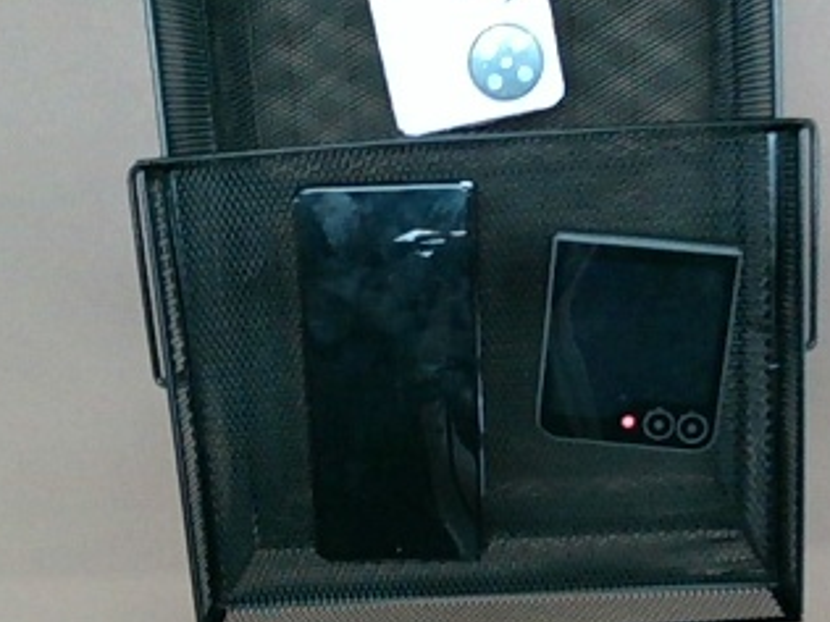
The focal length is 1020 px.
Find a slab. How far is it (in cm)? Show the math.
Position in the image: (390, 371)
Opposite edges: (382, 187), (396, 560)
Size in pixels = √((396 - 382)² + (560 - 187)²) = 373 px
Real size ≈ 15.3 cm
Distance = focal length · real size / size in pixels = 1020 · 15.3 / 373 = 41.8 cm
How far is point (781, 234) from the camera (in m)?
0.395
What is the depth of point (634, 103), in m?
0.516
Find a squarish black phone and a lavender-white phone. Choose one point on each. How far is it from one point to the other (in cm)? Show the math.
Squarish black phone: at (639, 342), depth ≈ 39.7 cm
Lavender-white phone: at (468, 14), depth ≈ 43.2 cm
Offset in the image plane ≈ 15.4 cm
Depth offset = 43.2 - 39.7 = 3.5 cm
Total distance = √(offset in the image plane² + depth offset²) = √(15.4² + 3.5²) = 15.8 cm
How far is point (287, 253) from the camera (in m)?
0.412
